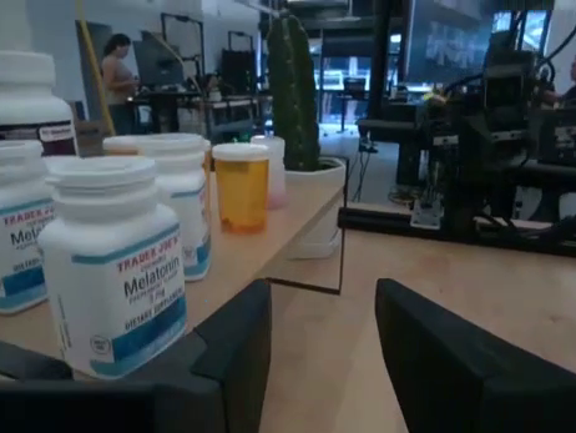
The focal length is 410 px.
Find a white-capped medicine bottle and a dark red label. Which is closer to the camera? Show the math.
White-capped medicine bottle: at (111, 242), depth ≈ 13.4 cm
Dark red label: at (55, 135), depth ≈ 26.5 cm
Comparison: 13.4 < 26.5
Answer: white-capped medicine bottle
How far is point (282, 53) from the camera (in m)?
0.570
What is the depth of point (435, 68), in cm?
127.3
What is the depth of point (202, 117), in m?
4.759
